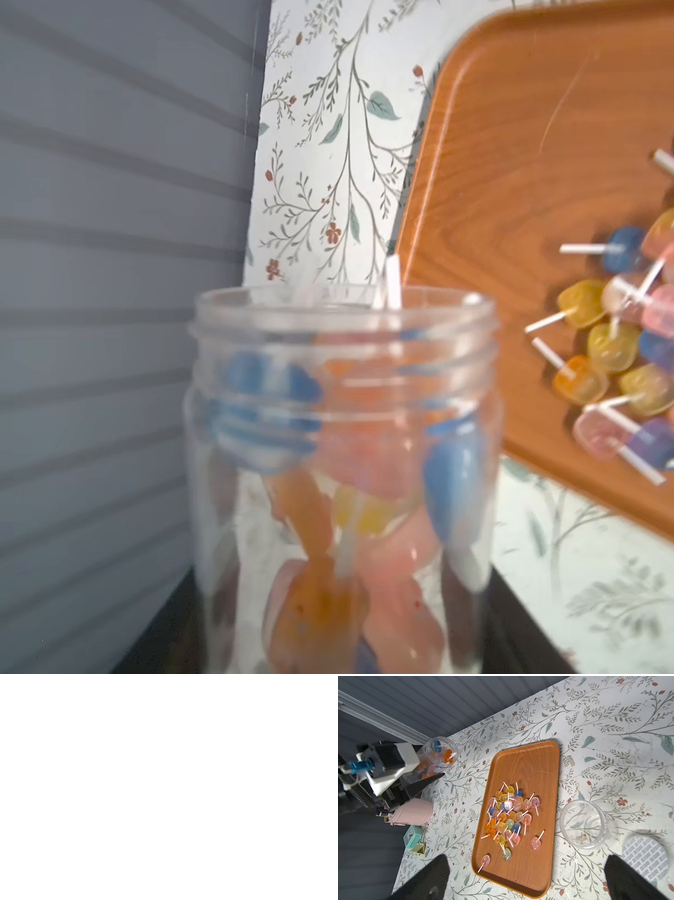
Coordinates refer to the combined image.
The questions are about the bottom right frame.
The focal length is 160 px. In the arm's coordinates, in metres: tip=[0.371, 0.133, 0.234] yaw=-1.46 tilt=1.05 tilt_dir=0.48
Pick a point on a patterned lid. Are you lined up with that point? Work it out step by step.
Patterned lid: at (645, 857)
Spot straight below the gripper: (602, 863)
Gap right in the image ≈ 0.060 m
Gap up in the image ≈ 0.008 m
Image right, in the arm's axes = (cos(yaw), sin(yaw)) = (cos(-1.46), sin(-1.46)) = (0.111, -0.994)
Image up, in the arm's axes = (-sin(yaw), cos(yaw)) = (0.994, 0.111)
Move = gap right · image right + gap up · image up = 0.060 · (0.111, -0.994) + 0.008 · (0.994, 0.111) = (0.015, -0.059) m
Goal = tip + move = (0.371, 0.133) + (0.015, -0.059) = (0.386, 0.074) m
Length of the move = √(0.015² + (-0.059)²) = 0.061 m
Lined up (within 0.02 m)? 0.061 ≥ 0.02, so no
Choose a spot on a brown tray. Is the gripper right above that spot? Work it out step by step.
Brown tray: at (524, 762)
Spot straight below the gripper: (602, 863)
Gap right in the image ≈ -0.146 m
Gap up in the image ≈ 0.216 m
Image right, in the arm's axes = (cos(yaw), sin(yaw)) = (cos(-1.46), sin(-1.46)) = (0.111, -0.994)
Image up, in the arm's axes = (-sin(yaw), cos(yaw)) = (0.994, 0.111)
Move = gap right · image right + gap up · image up = -0.146 · (0.111, -0.994) + 0.216 · (0.994, 0.111) = (0.198, 0.169) m
Goal = tip + move = (0.371, 0.133) + (0.198, 0.169) = (0.569, 0.302) m
Length of the move = √(0.198² + 0.169²) = 0.260 m
Lined up (within 0.02 m)? 0.260 ≥ 0.02, so no
